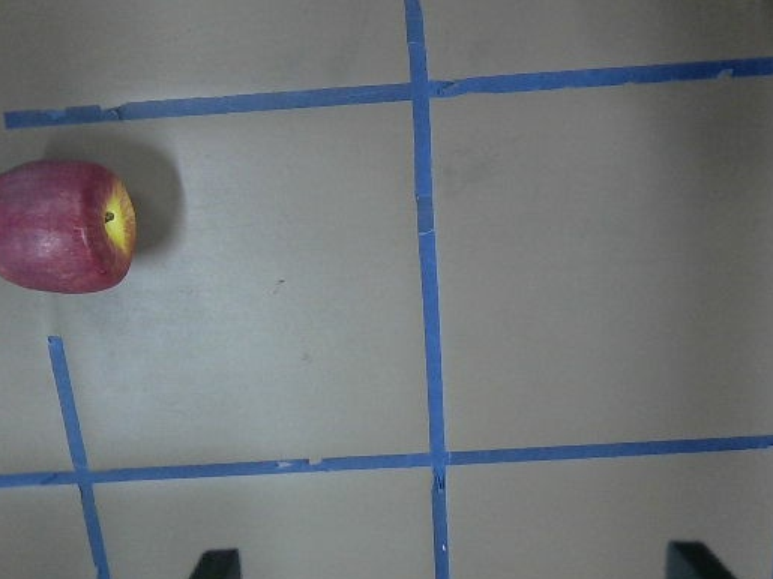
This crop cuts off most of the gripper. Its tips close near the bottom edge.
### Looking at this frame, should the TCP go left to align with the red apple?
Yes

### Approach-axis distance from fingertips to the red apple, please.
Approximately 21.8 cm

